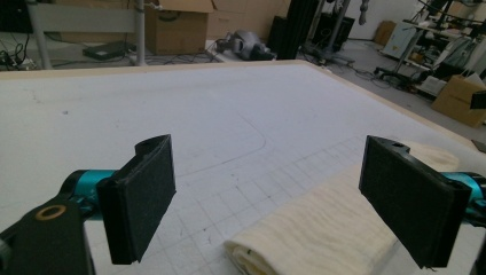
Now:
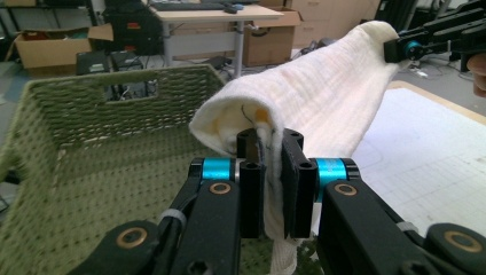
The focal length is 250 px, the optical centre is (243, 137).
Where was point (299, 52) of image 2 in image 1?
[214, 42]
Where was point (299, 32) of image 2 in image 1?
[213, 22]
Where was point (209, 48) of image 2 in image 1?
[100, 27]
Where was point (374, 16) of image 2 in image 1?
[286, 14]
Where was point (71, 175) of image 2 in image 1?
out of view
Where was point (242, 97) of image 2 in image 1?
out of view
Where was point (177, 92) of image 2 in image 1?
out of view
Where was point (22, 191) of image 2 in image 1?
out of view
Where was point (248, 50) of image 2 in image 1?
[155, 36]
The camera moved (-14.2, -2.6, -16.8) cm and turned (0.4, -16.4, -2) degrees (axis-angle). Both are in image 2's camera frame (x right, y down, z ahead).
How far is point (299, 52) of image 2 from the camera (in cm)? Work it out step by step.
Match in image 1: (214, 42)
Lens distortion: small
With the camera's turn undone = (214, 42) rotated by (-0.4, 16.4, 2) degrees = (289, 43)
Parallax in x = 289 − 299 = -10 px
Pixels from centre = 289 − 243 = 46 px
Depth = (focal length × move right − pixels from centre × move ahead) / parallax = (250 × (-14.2) − 46 × (-16.8)) / (-10) = (-3550 − (-772.8)) / (-10) = -2777.2 / (-10) = 277.7 cm
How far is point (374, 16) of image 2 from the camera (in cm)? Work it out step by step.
Match in image 1: (286, 14)
Lens distortion: small
With the camera's turn undone = (286, 14) rotated by (-0.4, 16.4, 2) degrees = (370, 7)
Parallax in y = 7 − 16 = -9 px, too small to triangulate
Depth by eye ≈ 320.3 cm
